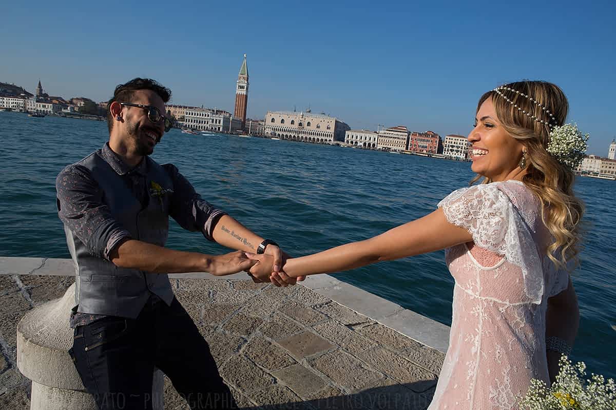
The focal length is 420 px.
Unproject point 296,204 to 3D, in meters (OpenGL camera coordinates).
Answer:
(-0.35, 0.02, -12.70)

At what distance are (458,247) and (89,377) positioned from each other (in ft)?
4.38

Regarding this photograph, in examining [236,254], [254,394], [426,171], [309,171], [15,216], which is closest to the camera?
[236,254]

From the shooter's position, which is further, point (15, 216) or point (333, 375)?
point (15, 216)

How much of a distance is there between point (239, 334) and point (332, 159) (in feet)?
147

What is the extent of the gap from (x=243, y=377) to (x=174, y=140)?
180 ft

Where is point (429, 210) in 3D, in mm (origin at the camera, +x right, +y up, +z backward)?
(4283, -207, -14875)

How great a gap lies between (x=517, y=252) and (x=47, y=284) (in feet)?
11.2

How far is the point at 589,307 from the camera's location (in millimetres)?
6746

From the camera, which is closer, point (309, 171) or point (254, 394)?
point (254, 394)

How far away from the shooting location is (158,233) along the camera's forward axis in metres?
1.75

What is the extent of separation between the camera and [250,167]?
987 inches

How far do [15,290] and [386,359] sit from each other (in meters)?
2.72

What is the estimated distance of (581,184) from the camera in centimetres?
5438

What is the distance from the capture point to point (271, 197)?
44.8 feet

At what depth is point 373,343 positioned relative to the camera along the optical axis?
114 inches

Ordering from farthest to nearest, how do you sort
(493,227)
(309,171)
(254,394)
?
(309,171) → (254,394) → (493,227)

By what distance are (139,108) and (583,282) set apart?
875cm

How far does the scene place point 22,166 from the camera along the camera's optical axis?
14.4 metres

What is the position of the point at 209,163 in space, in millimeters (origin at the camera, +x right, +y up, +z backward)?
(-5909, 2515, -25453)

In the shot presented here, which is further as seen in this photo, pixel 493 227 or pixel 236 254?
pixel 236 254

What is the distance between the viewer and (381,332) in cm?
305

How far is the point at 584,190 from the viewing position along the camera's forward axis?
1619 inches
